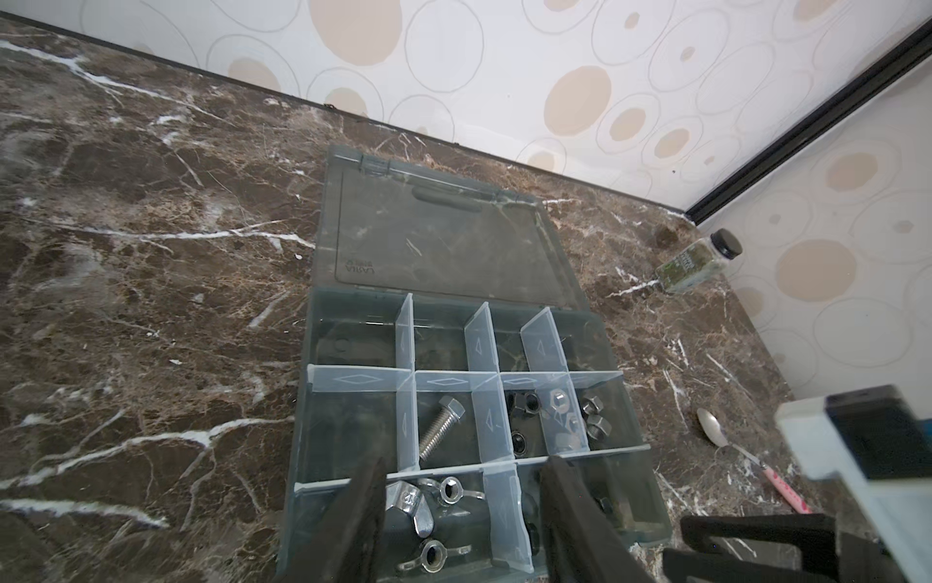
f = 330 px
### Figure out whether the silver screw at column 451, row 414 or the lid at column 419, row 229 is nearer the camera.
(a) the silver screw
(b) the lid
a

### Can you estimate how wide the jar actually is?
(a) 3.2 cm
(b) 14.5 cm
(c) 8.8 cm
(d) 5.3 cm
d

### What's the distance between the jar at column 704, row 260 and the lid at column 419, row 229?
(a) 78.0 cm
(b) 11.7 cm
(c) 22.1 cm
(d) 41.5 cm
d

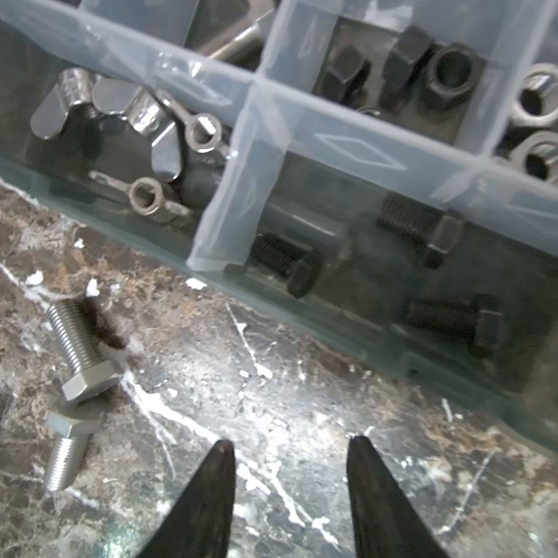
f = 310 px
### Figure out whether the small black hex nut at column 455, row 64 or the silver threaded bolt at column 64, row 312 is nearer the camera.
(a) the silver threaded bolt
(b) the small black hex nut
b

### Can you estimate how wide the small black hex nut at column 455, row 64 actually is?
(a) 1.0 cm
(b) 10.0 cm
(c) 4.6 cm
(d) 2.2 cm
d

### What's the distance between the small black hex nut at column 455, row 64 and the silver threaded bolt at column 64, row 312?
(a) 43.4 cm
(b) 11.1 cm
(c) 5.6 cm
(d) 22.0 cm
d

